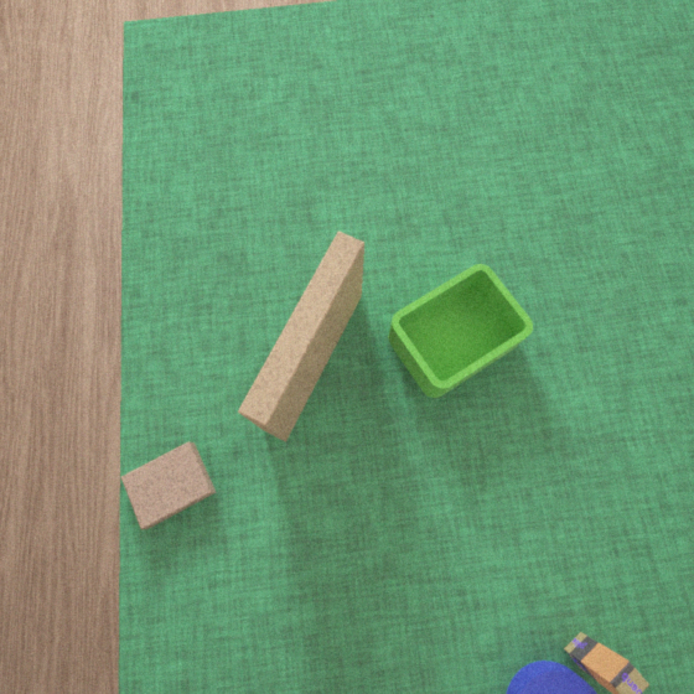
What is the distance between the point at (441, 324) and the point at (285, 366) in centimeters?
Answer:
15.0
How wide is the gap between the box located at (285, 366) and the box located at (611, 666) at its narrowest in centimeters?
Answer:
23.2
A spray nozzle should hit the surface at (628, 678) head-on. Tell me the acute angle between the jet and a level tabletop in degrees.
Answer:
90
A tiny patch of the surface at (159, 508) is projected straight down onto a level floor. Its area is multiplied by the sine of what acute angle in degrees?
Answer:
90
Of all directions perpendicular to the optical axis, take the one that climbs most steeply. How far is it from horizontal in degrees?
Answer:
17
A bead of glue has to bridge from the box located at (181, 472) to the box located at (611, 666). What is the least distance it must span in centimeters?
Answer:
25.7
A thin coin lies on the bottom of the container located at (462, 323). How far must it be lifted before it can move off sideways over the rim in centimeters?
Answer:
3.1
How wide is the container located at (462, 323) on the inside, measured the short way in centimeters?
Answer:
5.5
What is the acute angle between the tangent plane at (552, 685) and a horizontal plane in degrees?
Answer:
0
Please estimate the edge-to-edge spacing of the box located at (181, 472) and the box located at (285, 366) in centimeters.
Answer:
4.9
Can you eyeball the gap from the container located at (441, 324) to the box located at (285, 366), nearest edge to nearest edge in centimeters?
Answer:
3.3
